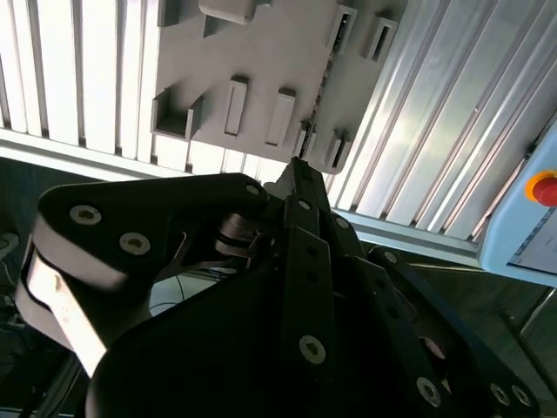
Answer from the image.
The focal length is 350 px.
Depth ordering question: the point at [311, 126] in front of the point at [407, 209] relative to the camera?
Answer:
Yes
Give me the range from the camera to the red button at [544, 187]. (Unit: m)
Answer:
The red button at [544, 187] has a depth from the camera of 0.339 metres.
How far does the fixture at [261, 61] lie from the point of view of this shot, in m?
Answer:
As far as I can tell, the fixture at [261, 61] is 0.324 metres from the camera.
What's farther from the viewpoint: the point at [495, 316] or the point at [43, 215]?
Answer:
In terms of distance to the camera, between the point at [495, 316] and the point at [43, 215] the larger belongs to the point at [495, 316].
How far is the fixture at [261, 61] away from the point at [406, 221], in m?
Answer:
The distance separating the fixture at [261, 61] and the point at [406, 221] is roughly 0.253 metres.
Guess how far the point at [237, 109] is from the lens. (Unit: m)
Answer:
Measured from the camera, the point at [237, 109] is 0.341 metres away.
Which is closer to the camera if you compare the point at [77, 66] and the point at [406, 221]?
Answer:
In the comparison between the point at [77, 66] and the point at [406, 221], the closer to the camera is the point at [77, 66].
